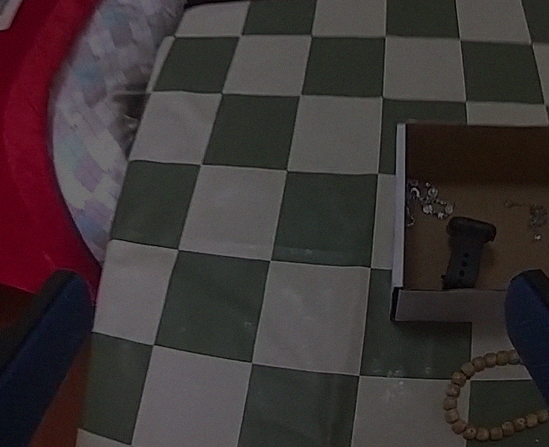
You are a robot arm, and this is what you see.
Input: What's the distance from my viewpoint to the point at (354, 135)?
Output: Somewhere near 41.9 centimetres.
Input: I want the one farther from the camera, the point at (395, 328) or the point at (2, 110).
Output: The point at (2, 110) is deeper.
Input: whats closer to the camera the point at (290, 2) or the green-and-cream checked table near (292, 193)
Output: That would be the green-and-cream checked table near (292, 193).
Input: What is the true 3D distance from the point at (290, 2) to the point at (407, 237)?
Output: 29.7 centimetres or so.
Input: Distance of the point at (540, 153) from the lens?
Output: Around 33.7 centimetres.
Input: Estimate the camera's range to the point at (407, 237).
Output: It's 37.0 centimetres away.
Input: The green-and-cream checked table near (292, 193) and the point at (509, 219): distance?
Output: Straight line: 17.3 centimetres.
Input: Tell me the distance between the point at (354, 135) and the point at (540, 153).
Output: Best guess: 15.6 centimetres.
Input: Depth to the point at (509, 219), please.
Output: 36.0 centimetres.
